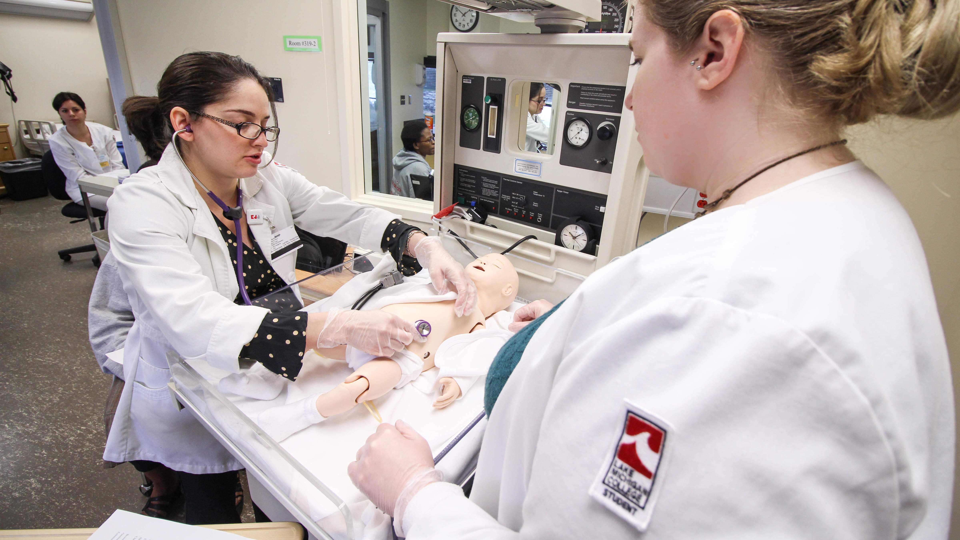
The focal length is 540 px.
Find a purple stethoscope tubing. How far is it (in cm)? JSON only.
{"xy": [227, 214], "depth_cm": 101.8}
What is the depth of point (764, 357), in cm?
38.2
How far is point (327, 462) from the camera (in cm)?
78.1
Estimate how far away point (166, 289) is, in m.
0.82
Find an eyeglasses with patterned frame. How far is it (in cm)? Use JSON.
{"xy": [248, 128], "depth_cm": 96.1}
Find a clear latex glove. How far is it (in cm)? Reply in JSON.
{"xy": [367, 331], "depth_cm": 89.9}
